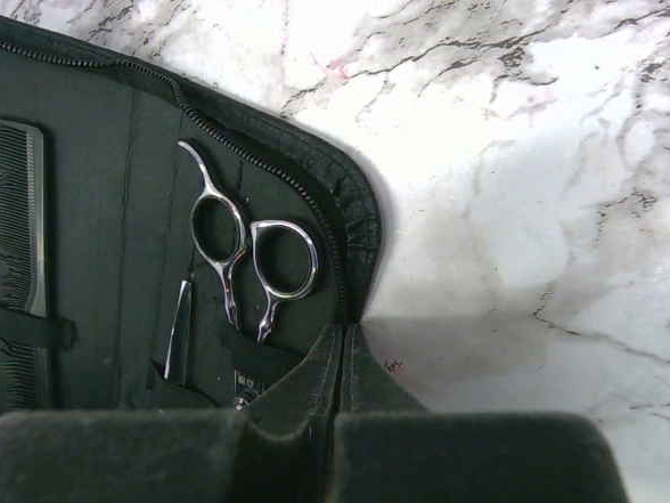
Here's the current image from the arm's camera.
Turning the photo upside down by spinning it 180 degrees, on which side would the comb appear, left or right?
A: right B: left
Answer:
A: right
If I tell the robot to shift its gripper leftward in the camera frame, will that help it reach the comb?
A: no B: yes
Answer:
B: yes
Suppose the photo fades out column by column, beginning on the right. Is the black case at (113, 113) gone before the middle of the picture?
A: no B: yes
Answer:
A: no
